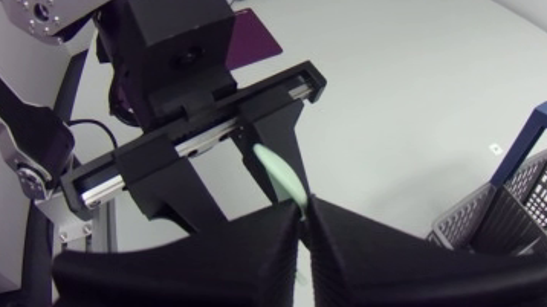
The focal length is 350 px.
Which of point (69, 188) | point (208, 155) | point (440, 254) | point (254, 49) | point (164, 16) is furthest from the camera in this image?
point (254, 49)

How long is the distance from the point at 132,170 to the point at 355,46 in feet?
1.782

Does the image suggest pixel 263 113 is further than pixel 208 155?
No

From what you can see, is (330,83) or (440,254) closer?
(440,254)

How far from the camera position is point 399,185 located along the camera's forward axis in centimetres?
39.4

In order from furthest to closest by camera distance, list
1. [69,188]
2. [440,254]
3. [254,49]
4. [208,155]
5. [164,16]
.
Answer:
[254,49]
[208,155]
[69,188]
[164,16]
[440,254]

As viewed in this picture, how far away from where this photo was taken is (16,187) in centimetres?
150.6

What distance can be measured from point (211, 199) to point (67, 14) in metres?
0.163

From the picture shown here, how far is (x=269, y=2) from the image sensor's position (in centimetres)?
80.6

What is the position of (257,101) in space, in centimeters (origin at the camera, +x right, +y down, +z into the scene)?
(-0.9, -2.7, 18.1)

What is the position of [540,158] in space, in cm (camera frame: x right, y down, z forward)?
(23.2, 1.1, 24.1)

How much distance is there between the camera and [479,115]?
438 mm

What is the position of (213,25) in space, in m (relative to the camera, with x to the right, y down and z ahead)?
(-0.026, -0.052, 0.135)

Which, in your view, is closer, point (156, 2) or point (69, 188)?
point (156, 2)

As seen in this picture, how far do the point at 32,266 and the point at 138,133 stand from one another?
1379mm

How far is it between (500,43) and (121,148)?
2.202ft

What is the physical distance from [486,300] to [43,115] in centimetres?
41.1

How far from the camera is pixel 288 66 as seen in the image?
0.599 m

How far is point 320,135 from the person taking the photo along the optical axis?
474 millimetres

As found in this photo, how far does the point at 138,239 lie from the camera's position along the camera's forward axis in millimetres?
410

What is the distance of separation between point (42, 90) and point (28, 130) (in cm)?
214.5

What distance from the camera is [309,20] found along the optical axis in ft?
2.306

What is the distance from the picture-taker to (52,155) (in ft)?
1.082
